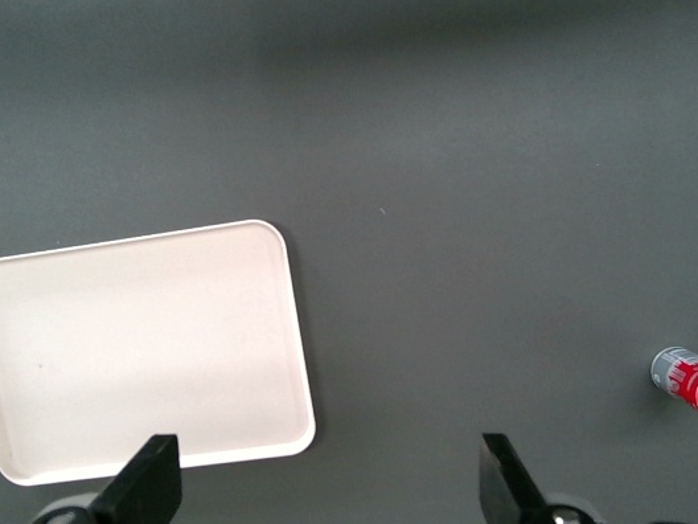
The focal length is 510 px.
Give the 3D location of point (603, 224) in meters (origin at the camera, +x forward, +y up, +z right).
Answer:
(0.536, 0.040, 0.271)

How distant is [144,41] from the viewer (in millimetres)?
536

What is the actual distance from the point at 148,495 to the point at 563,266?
50.6 cm

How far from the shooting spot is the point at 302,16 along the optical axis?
52.8cm

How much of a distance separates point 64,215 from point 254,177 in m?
0.21

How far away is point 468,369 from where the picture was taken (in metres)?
0.56

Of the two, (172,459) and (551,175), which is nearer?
(172,459)

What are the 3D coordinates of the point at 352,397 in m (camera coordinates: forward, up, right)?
(0.564, -0.151, 0.004)

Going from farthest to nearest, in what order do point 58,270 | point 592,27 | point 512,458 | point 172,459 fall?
point 58,270, point 592,27, point 172,459, point 512,458

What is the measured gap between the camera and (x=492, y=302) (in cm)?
54.8

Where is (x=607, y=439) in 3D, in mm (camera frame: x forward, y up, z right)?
(558, -199, 288)

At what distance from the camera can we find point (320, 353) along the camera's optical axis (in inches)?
22.07

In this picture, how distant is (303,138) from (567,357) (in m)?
0.37

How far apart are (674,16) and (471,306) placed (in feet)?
1.19

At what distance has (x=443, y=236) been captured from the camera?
0.54 metres

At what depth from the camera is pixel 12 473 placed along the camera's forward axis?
0.58m

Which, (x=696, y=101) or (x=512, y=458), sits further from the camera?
(x=696, y=101)

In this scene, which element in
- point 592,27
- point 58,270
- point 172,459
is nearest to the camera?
point 172,459

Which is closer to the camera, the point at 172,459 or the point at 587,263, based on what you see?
the point at 172,459

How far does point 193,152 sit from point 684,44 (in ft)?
1.71

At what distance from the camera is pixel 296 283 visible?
0.55m

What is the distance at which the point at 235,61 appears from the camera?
0.53 metres

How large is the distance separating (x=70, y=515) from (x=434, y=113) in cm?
49.8
